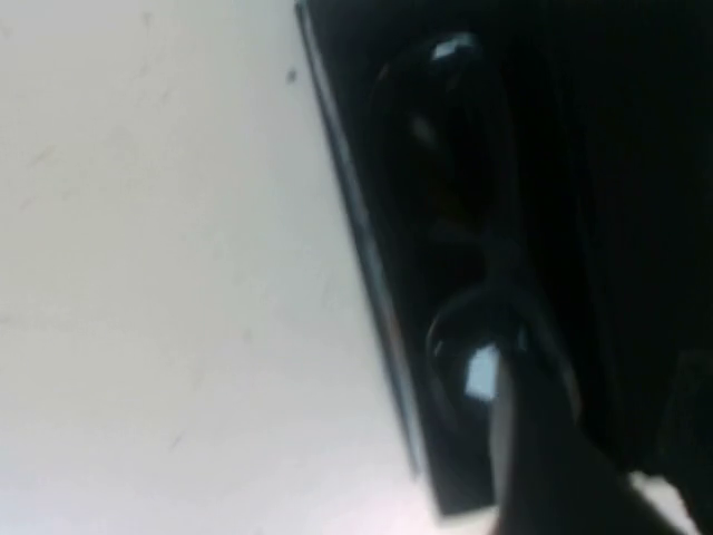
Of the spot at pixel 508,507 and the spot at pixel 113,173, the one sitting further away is the spot at pixel 113,173.
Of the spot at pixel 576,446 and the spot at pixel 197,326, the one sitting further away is the spot at pixel 197,326.
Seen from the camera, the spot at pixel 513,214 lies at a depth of 8 inches.
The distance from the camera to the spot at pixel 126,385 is 9 inches.
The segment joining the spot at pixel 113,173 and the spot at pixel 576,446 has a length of 7 inches.
